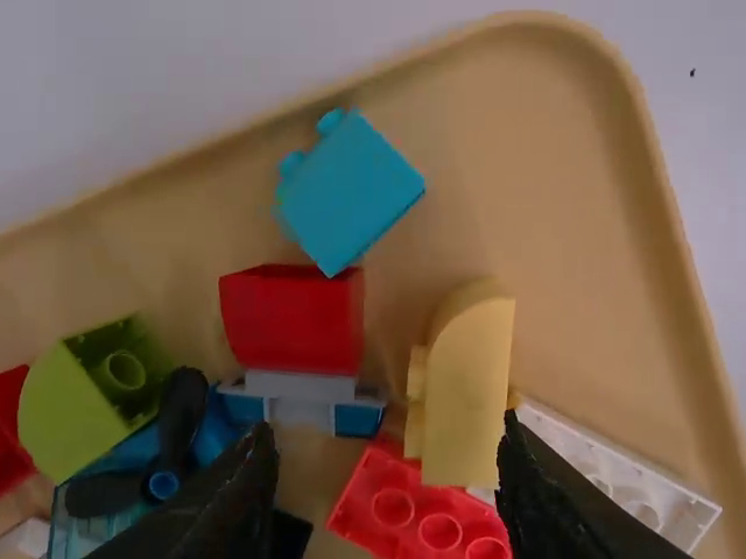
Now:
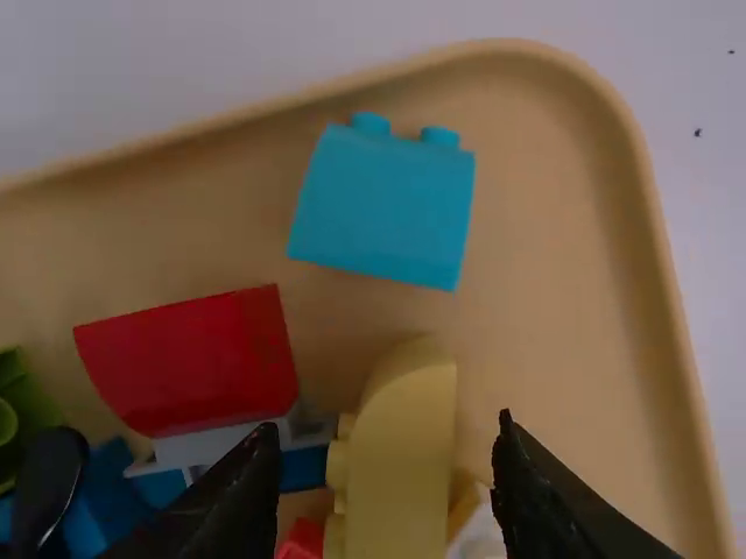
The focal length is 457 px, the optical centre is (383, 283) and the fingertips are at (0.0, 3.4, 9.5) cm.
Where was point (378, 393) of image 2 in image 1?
[445, 327]
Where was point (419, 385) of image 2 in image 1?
[479, 318]
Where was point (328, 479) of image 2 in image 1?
[409, 393]
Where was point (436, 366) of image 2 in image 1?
[494, 300]
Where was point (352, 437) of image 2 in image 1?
[428, 362]
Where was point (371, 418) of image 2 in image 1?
[441, 348]
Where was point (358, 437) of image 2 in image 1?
[432, 363]
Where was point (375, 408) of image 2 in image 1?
[444, 339]
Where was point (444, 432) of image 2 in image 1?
[503, 358]
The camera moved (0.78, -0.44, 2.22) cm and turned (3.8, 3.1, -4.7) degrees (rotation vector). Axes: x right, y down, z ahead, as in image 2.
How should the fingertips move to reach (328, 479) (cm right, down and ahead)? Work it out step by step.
Same point in image 1: (409, 393)
Lens distortion: small
Corrected for the turn = (409, 393) rotated by (-3.8, -3.1, 4.7) degrees = (374, 426)
Parallax in y = 426 − 479 = -53 px
Pixels from centre = 426 − 283 = 143 px
Depth = (focal length × move down − pixels from centre × move ahead) ÷ parallax = (457 × (-0.44) − 143 × 2.22) ÷ (-53) = (-201.08 − 317.46) ÷ (-53) = -518.54 ÷ (-53) = 9.8 cm
Right of the camera = (x − centre x) × depth ÷ focal length = (328 − 383) × 9.8 ÷ 457 = -1.2 cm
Down from the camera = (y − centre y) × depth ÷ focal length = (479 − 283) × 9.8 ÷ 457 = 4.2 cm
From the fingertips = (right, down, depth) − fingertips = (-1.2, 4.2, 9.8) − (0.0, 3.4, 9.5) = (-1.2, 0.8, 0.3) cm
Between the fingers? yes
